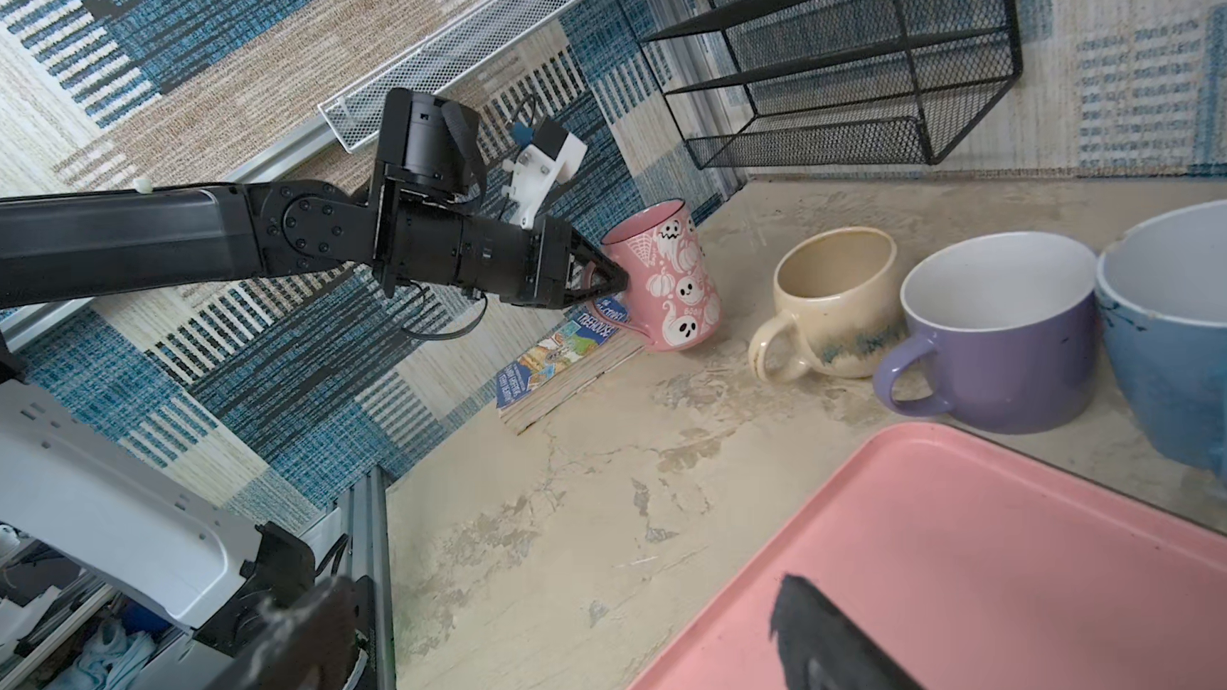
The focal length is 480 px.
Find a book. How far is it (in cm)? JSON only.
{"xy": [583, 348], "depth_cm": 59.3}
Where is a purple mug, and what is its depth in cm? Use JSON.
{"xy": [996, 298], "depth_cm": 31.4}
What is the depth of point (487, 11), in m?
0.606
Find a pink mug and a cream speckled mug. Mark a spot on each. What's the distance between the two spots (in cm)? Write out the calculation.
Pink mug: pixel (650, 245), depth ≈ 42.3 cm
Cream speckled mug: pixel (839, 313), depth ≈ 33.7 cm
Difference across the image ≈ 13.1 cm
Depth difference = 42.3 − 33.7 = 8.6 cm
Distance = √(difference across the image² + depth difference²) = √(13.1² + 8.6²) = 15.7 cm
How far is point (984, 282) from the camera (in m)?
0.313
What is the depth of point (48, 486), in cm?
30.0
